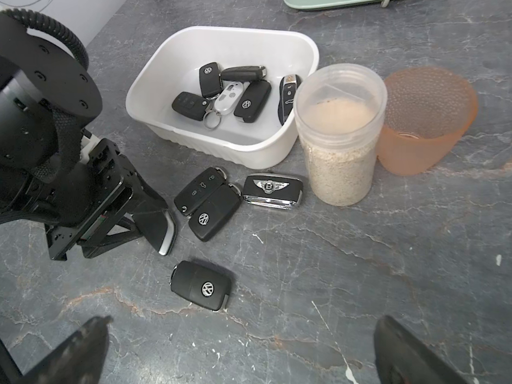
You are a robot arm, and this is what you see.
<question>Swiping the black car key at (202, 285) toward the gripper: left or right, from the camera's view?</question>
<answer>right</answer>
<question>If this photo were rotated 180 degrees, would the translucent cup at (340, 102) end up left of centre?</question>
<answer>yes</answer>
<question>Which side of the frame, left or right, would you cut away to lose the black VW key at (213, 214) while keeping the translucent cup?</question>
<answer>left</answer>
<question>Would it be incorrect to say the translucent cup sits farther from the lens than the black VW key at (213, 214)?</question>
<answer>yes</answer>
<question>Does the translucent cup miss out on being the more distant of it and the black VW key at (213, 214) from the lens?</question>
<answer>yes</answer>
